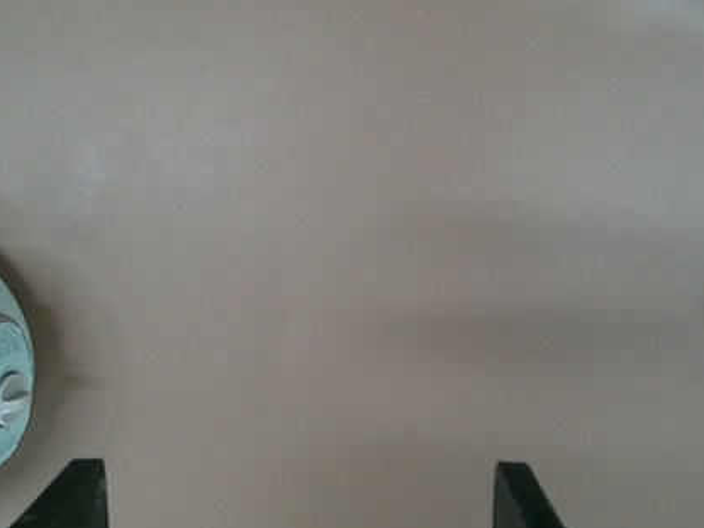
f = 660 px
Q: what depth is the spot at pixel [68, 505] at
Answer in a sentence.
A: The picture puts the spot at pixel [68, 505] at a depth of 131 millimeters.
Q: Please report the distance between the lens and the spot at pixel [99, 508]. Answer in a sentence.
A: Along the camera's viewing axis, the spot at pixel [99, 508] is 148 millimeters out.
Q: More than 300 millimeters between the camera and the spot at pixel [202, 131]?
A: yes
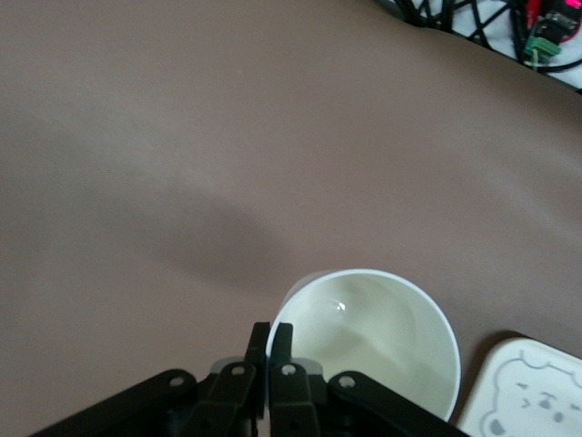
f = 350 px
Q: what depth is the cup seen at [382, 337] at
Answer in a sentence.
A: The picture puts the cup seen at [382, 337] at a depth of 188 millimeters.
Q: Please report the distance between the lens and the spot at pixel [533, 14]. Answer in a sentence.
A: Along the camera's viewing axis, the spot at pixel [533, 14] is 318 millimeters out.
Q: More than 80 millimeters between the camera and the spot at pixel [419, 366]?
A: yes
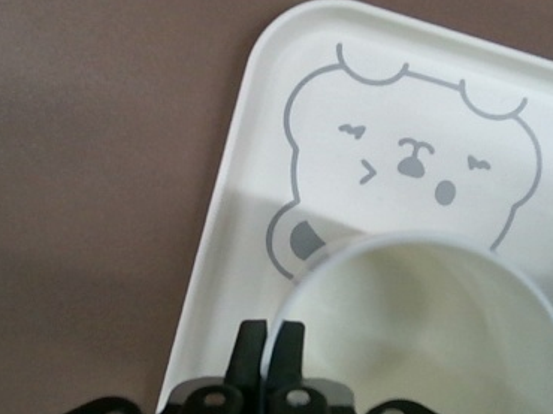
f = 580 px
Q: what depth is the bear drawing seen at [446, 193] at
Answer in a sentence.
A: The picture puts the bear drawing seen at [446, 193] at a depth of 218 millimeters.
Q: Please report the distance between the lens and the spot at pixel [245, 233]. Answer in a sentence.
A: Along the camera's viewing axis, the spot at pixel [245, 233] is 213 millimeters out.
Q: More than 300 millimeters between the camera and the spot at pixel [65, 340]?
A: no
